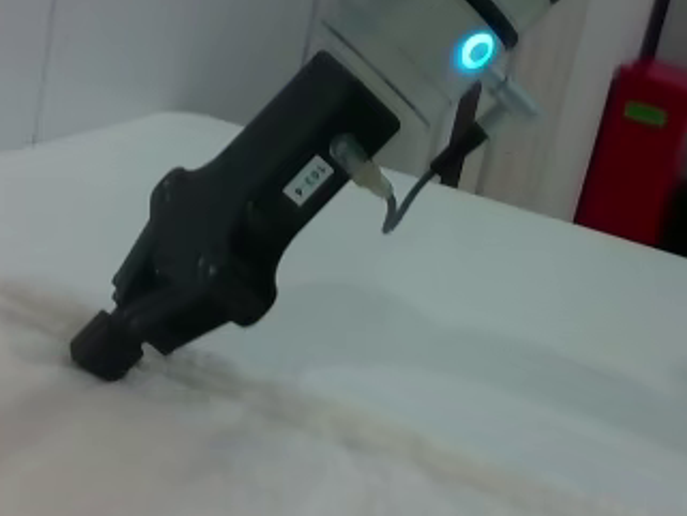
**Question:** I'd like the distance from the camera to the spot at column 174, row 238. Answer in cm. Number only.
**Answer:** 45.9

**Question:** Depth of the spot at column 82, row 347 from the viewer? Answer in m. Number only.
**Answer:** 0.479

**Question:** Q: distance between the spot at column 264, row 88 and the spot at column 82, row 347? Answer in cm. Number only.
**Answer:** 61.7

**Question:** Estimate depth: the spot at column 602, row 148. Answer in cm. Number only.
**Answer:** 312.3

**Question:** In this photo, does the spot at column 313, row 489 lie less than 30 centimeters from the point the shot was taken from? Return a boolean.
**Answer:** false

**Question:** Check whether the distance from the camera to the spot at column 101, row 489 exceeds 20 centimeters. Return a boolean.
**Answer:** true

